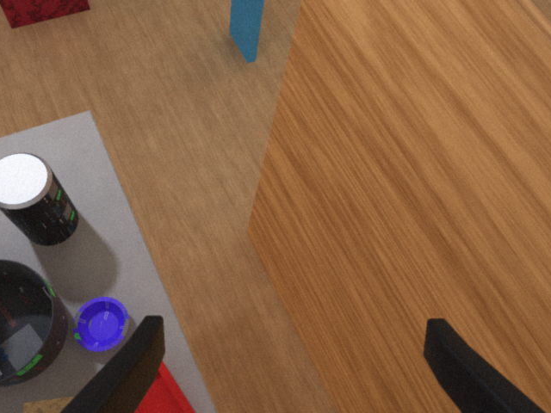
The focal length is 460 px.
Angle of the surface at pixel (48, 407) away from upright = 90 deg
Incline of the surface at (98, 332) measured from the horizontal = 0 deg
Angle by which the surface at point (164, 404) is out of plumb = 90 deg
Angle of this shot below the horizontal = 65 deg
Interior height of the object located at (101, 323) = 14 millimetres
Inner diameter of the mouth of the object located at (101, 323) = 52 millimetres
